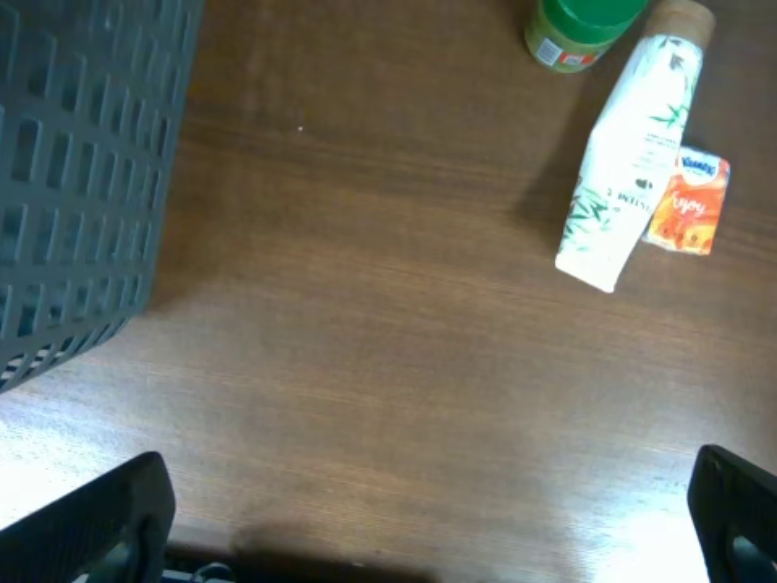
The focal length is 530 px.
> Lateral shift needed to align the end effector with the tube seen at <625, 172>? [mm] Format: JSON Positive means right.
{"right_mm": 140}
